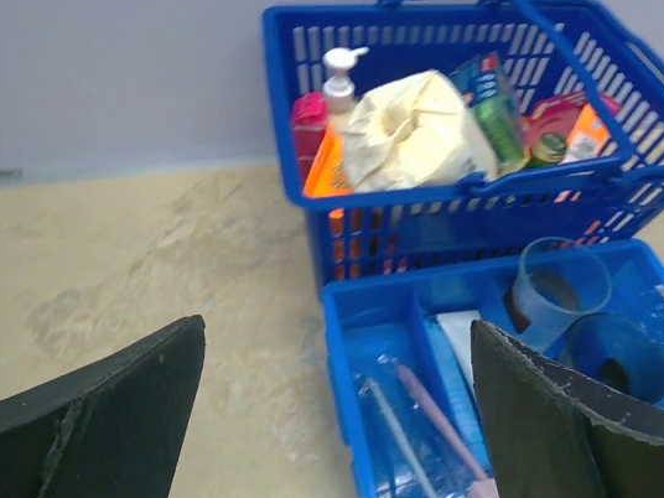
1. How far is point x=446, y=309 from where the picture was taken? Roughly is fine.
501 mm
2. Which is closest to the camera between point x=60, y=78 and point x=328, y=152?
Point x=328, y=152
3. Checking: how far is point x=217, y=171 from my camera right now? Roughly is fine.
639 mm
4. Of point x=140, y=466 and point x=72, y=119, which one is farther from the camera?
Point x=72, y=119
